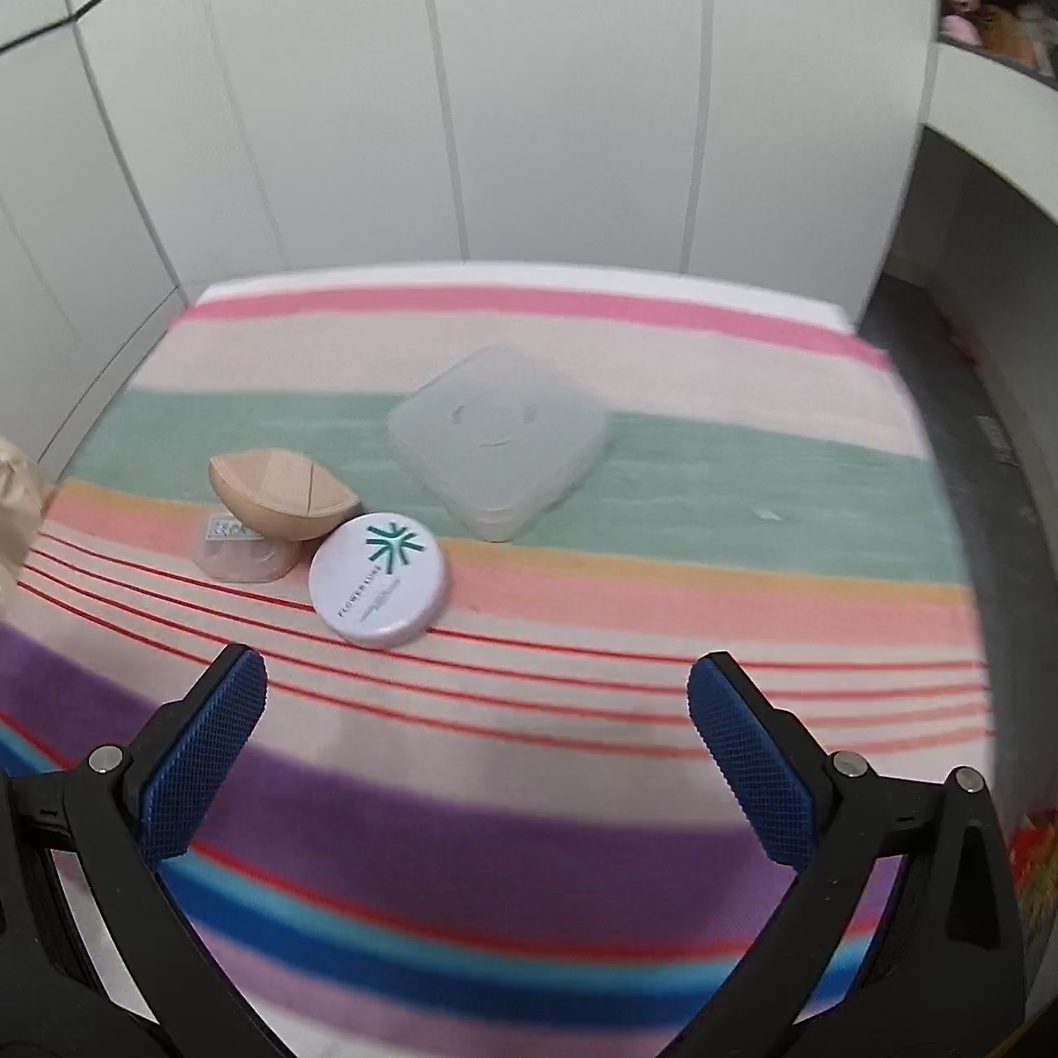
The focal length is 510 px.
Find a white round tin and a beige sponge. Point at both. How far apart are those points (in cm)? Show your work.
White round tin: pixel (379, 591), depth: about 19.4 cm
Beige sponge: pixel (283, 496), depth: about 20.0 cm
Difference across the image: about 5.6 cm
Depth difference = 20.0 - 19.4 = 0.6 cm
Distance = sqrt(difference across the image^2 + depth difference^2) = sqrt(5.6^2 + 0.6^2) = 5.6 cm
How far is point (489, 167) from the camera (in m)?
0.826
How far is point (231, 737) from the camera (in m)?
0.088
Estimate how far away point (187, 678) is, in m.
0.193
